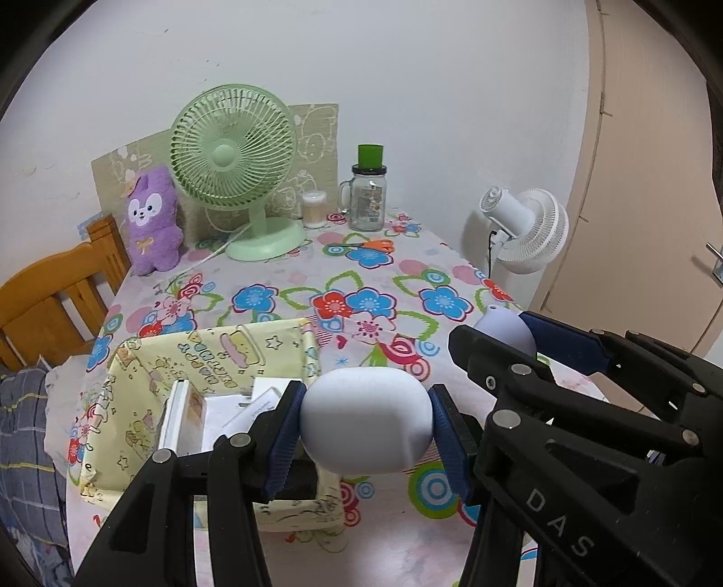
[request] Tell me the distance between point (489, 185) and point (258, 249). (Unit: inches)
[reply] Looks like 29.8 inches.
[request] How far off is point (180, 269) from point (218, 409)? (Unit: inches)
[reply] Around 14.6 inches, point to point.
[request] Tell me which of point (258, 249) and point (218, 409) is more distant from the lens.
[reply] Point (258, 249), I'd say.
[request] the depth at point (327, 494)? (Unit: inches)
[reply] I'd estimate 4.9 inches.
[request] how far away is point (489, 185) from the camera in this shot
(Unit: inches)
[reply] 31.2 inches or so.
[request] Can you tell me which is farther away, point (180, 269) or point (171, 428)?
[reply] The more distant is point (180, 269).
